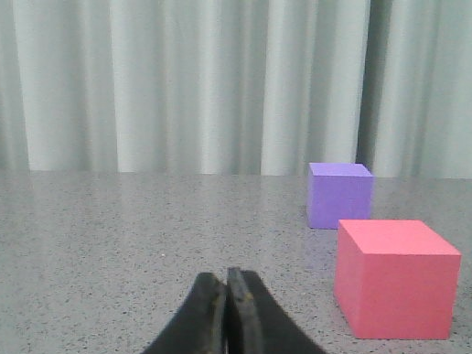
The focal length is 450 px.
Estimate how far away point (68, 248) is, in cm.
42.8
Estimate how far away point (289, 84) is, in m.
0.68
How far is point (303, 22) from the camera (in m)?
0.66
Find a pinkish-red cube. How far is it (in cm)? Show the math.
Position in the image: (398, 269)
Opposite edges: (336, 278), (456, 280)
Span in the image = sqrt((456 - 336)^2 + (280 - 278)^2) = 120 px
True span ≈ 8.0 cm
Distance = focal length * true span / span in the image = 450 * 8.0 / 120 = 30.0 cm
